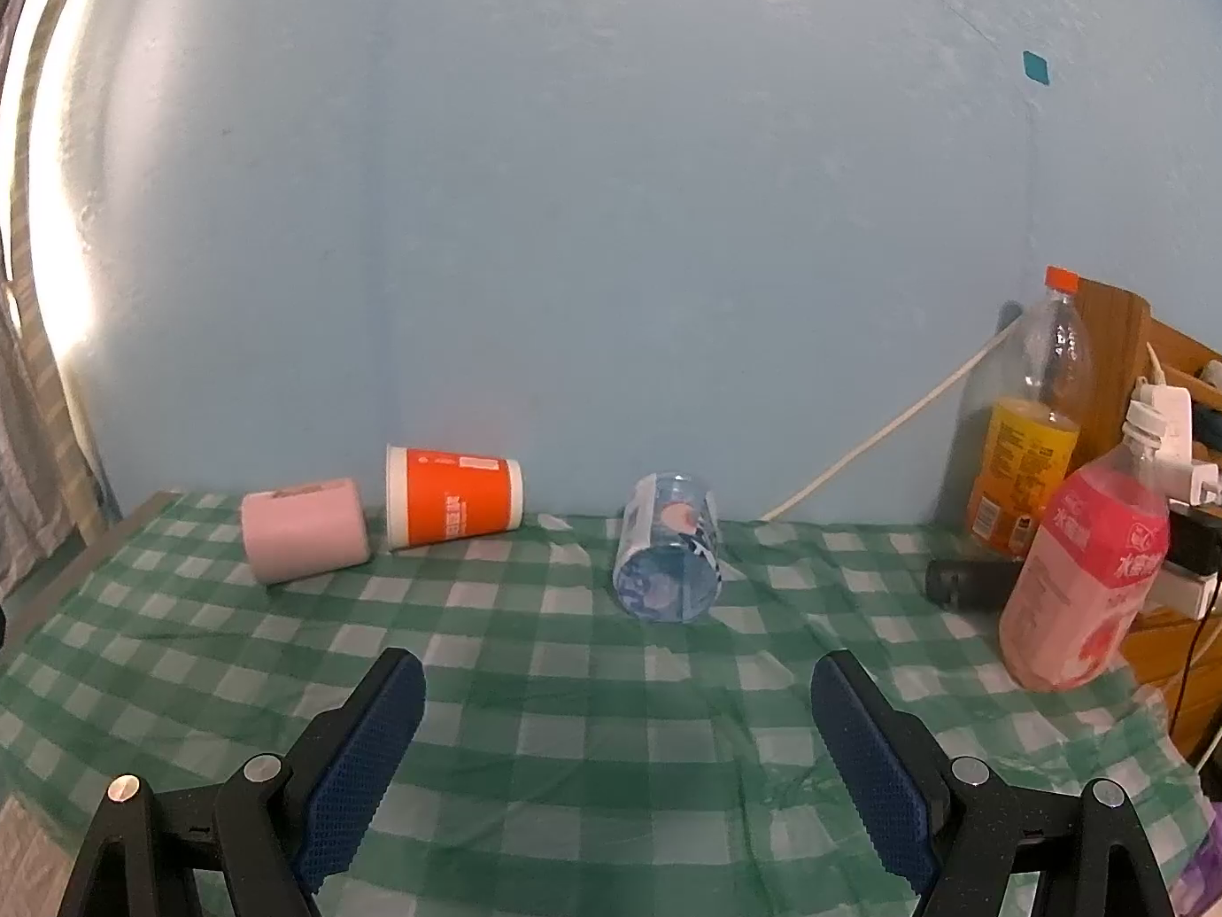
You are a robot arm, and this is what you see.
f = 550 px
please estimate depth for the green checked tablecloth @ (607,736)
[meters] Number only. 0.284
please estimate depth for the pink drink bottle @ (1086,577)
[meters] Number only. 0.242
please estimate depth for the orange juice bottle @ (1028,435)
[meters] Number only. 0.350
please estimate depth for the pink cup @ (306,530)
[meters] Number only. 0.363
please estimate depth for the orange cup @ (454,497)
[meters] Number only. 0.414
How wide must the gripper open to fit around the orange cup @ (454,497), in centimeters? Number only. 7.1
